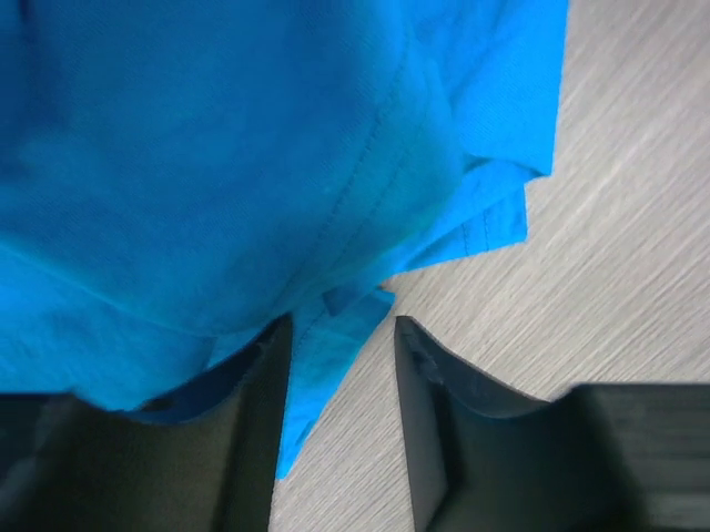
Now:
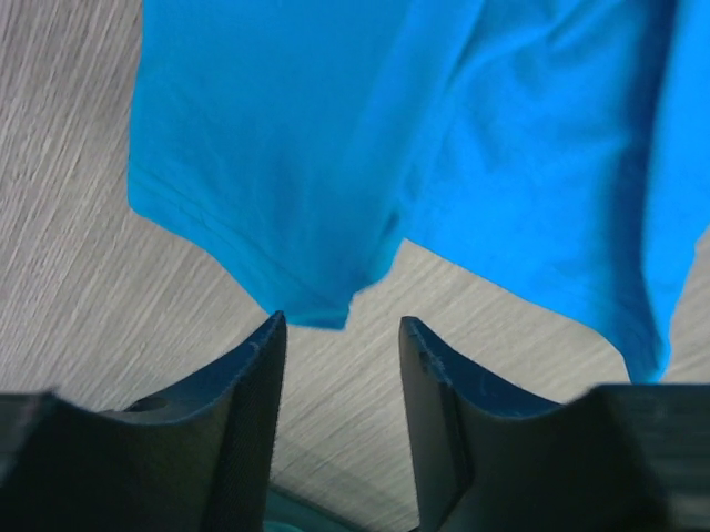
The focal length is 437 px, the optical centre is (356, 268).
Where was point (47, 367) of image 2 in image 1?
out of view
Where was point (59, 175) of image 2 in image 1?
out of view
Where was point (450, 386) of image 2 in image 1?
on the gripper
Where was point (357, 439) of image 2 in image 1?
out of view
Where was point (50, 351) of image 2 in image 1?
out of view
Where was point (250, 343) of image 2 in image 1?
on the gripper
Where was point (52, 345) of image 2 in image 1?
out of view
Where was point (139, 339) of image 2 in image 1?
out of view
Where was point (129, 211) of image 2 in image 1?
out of view
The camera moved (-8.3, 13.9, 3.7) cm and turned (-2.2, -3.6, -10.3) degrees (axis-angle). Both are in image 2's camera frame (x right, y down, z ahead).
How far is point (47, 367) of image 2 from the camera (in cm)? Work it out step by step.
Match in image 1: out of view, so can't triangulate
Depth ≈ 26.2 cm
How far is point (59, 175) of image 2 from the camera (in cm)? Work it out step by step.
Match in image 1: out of view, so can't triangulate
Depth ≈ 18.8 cm
